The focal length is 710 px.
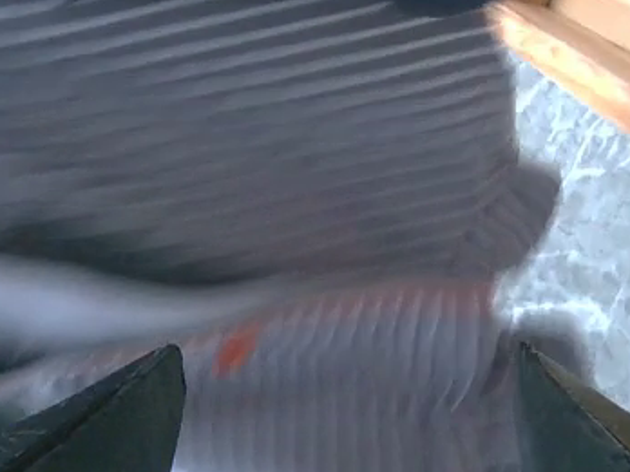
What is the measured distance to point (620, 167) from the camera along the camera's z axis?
1.099ft

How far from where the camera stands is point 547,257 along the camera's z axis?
391 millimetres

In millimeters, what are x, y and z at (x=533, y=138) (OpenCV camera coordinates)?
(132, -59, 425)

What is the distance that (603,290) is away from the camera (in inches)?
13.22

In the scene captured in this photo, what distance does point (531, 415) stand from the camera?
0.421 feet

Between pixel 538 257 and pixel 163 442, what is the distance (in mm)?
309

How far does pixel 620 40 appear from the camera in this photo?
1.130 feet

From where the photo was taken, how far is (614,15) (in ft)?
1.149

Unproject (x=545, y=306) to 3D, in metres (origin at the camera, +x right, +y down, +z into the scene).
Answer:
(0.129, 0.039, 0.386)

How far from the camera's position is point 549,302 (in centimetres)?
38.2

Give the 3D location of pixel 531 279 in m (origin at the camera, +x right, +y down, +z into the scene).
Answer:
(0.127, 0.025, 0.406)

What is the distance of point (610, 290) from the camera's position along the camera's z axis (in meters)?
0.329

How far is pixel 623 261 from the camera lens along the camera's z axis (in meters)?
0.323
